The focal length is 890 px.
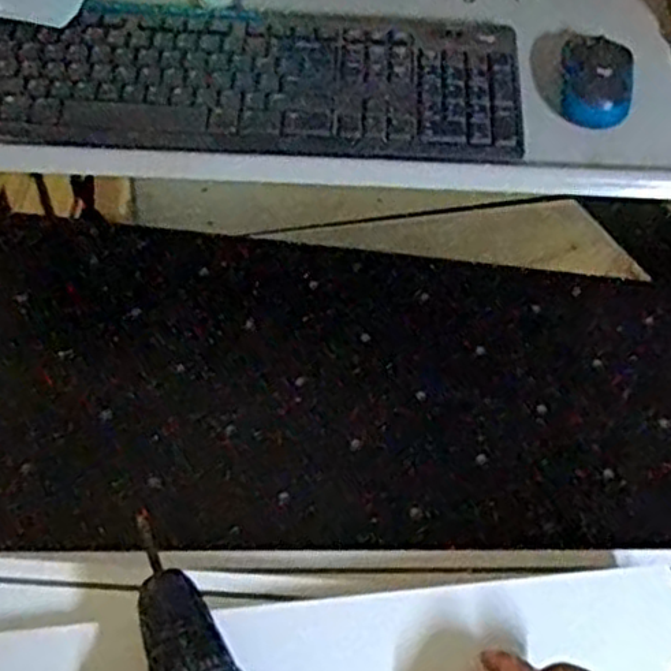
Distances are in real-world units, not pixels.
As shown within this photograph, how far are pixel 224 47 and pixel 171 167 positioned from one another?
4.65 inches

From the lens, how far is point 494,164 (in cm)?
67.2

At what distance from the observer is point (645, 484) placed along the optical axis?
2.369 ft

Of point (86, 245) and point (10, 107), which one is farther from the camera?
point (86, 245)

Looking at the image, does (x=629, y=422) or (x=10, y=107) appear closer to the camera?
(x=10, y=107)

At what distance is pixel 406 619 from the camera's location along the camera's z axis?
574 millimetres

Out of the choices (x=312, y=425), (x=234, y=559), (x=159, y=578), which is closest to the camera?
(x=159, y=578)

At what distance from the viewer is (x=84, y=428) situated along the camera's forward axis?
71.8cm

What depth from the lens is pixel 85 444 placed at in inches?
28.00

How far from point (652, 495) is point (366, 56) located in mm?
414

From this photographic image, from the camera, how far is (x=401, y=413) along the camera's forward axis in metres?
0.733

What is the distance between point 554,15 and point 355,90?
218mm

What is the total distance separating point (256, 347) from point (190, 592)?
0.260 meters

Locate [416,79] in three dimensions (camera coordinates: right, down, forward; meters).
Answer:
(0.064, -0.203, 0.692)

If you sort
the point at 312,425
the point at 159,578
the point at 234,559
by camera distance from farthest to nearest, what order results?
the point at 312,425 → the point at 234,559 → the point at 159,578

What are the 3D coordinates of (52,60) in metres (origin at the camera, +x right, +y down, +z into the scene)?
(-0.223, -0.216, 0.679)

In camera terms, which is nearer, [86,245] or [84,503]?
[84,503]

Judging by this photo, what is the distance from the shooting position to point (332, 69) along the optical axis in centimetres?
68.9

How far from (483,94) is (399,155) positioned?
8.9cm

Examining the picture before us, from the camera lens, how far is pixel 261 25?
0.715 metres

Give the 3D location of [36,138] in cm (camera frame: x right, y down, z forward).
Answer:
(-23.3, -15.3, 67.7)

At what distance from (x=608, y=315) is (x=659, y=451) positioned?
127 mm

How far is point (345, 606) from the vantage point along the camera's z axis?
57.5 centimetres
